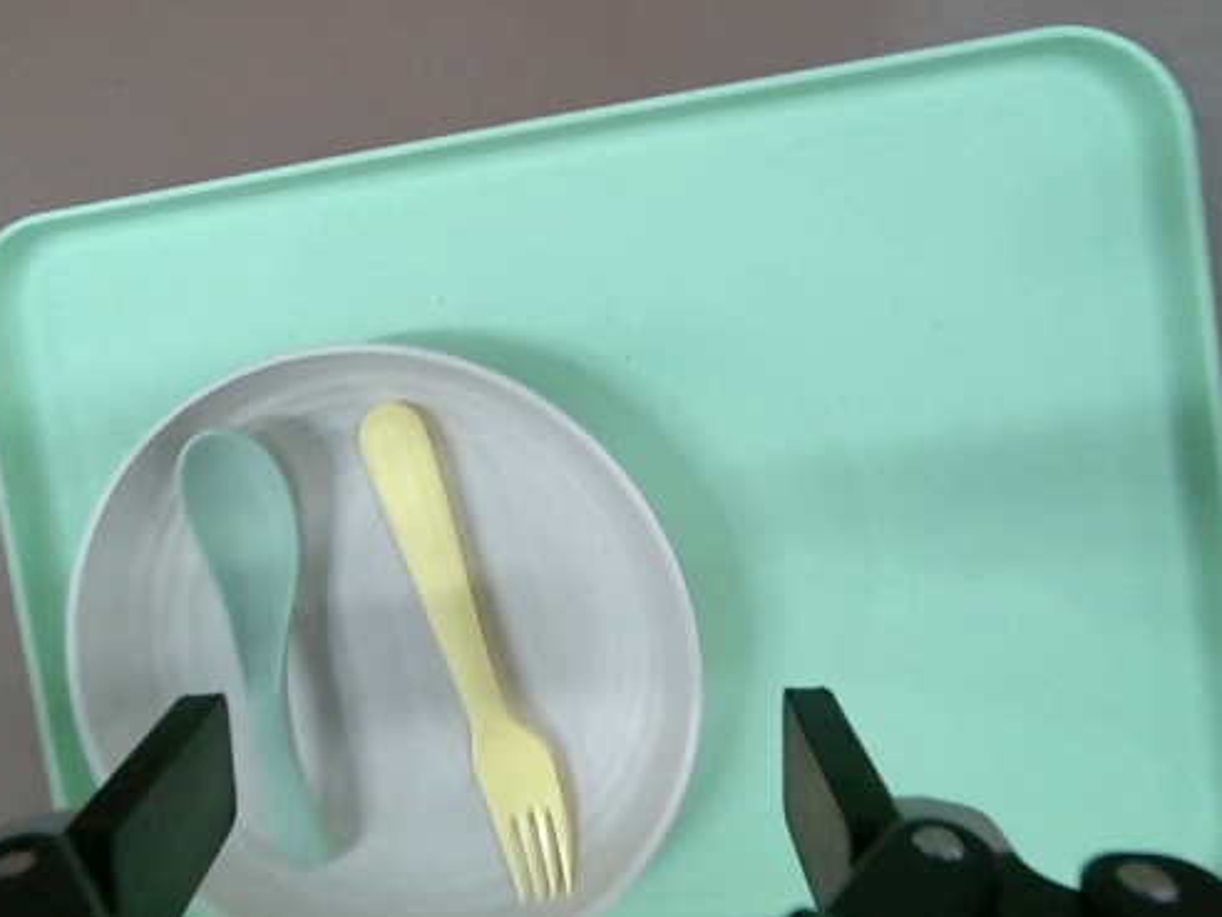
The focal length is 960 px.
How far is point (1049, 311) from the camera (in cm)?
27.8
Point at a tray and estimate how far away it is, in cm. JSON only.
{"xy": [890, 381], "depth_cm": 28.6}
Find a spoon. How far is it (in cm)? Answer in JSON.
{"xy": [257, 607], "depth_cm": 29.6}
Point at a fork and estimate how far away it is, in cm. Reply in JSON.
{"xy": [455, 617], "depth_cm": 29.9}
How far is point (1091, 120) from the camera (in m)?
0.27
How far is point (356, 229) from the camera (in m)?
0.30
